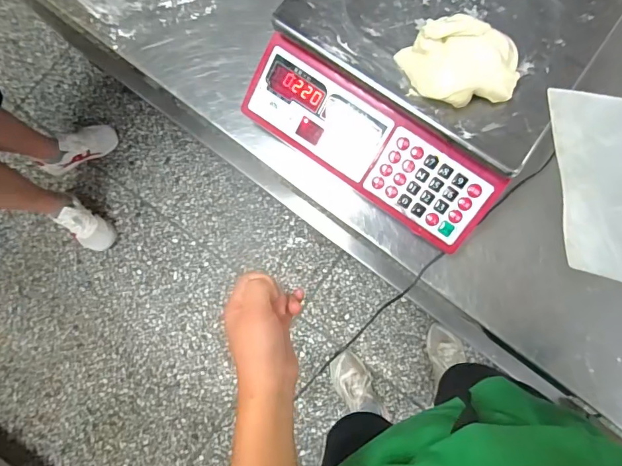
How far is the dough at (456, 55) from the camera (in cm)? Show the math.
Edges: (393, 59), (518, 59)
Actual size ≈ 11.8 cm
Size in the image = 518 − 393 = 125 px
Focal length ≈ 430 px
Distance from the camera = focal length × actual size ÷ size in the image = 430 × 11.8 ÷ 125 = 40.6 cm
